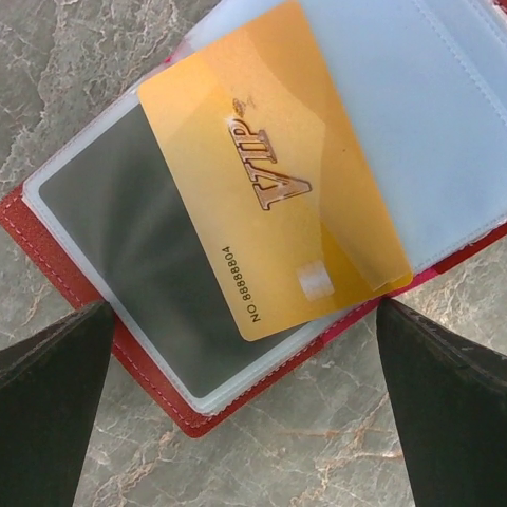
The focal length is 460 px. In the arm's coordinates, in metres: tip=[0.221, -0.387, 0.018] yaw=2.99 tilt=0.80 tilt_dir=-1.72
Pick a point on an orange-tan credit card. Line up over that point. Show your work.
Orange-tan credit card: at (252, 129)
Going straight down, the gripper lands at: (243, 312)
Offset right in the picture: about 0.004 m
Offset up in the picture: about 0.056 m
Picture right, in the arm's axes = (cos(yaw), sin(yaw)) = (cos(2.99), sin(2.99)) = (-0.989, 0.151)
Picture up, in the arm's axes = (-sin(yaw), cos(yaw)) = (-0.151, -0.989)
Move = offset right * picture right + offset up * picture up = 0.004 * (-0.989, 0.151) + 0.056 * (-0.151, -0.989) = (-0.012, -0.055) m
New position = tip + move = (0.221, -0.387) + (-0.012, -0.055) = (0.209, -0.442) m
Length of the move = sqrt((-0.012)^2 + (-0.055)^2) = 0.056 m
Lined up before the move (within 0.02 m)? 0.056 >= 0.02, so no
